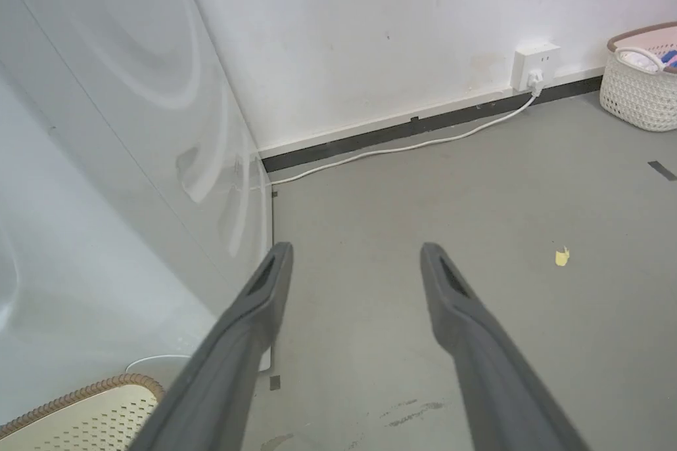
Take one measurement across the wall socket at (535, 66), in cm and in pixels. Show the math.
True size: about 11.1 cm
Endpoints: (513, 66), (558, 66)
Size in the image = 558 - 513 = 45 px
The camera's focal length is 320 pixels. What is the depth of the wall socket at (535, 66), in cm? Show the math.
Distance = focal length * true size / size in the image = 320 * 11.1 / 45 = 78.9 cm
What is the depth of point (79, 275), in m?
0.267
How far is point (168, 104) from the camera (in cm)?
35.0
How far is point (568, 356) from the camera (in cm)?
43.7
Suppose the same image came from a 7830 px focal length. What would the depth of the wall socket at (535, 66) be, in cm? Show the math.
Distance = focal length * true size / size in the image = 7830 * 11.1 / 45 = 1931.4 cm
